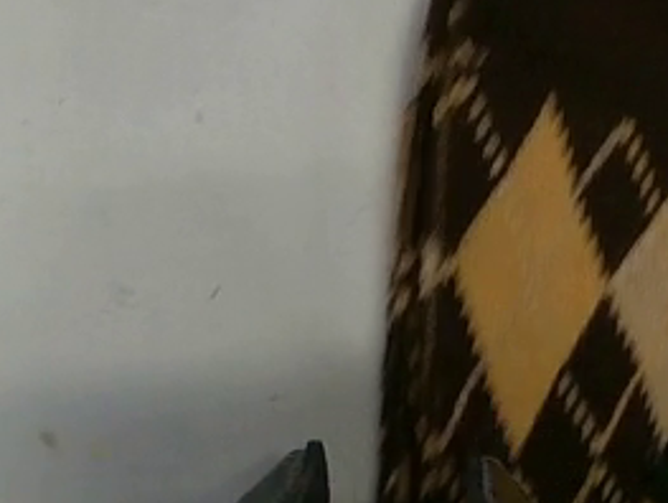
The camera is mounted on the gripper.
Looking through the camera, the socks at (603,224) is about 17.0 centimetres away.
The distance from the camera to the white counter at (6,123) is 15.3 centimetres.
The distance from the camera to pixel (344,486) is 16.9 centimetres.
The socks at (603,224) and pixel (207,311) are 6.9 centimetres apart.
